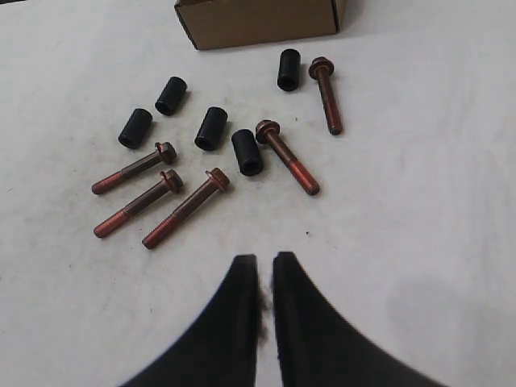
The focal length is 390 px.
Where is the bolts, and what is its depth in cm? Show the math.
Location: (186, 209)
Edge pixels: (148, 248), (223, 173)
Size in pixels = sqrt((223 - 148)**2 + (248 - 173)**2) = 106 px
Actual size ~ 6.8 cm
Distance from the camera = focal length * actual size / size in pixels = 390 * 6.8 / 106 = 25.0 cm
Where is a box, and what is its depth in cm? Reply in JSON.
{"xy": [258, 21], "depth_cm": 34.0}
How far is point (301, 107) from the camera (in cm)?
29.2
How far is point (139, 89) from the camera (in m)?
0.360
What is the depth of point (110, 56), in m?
0.407
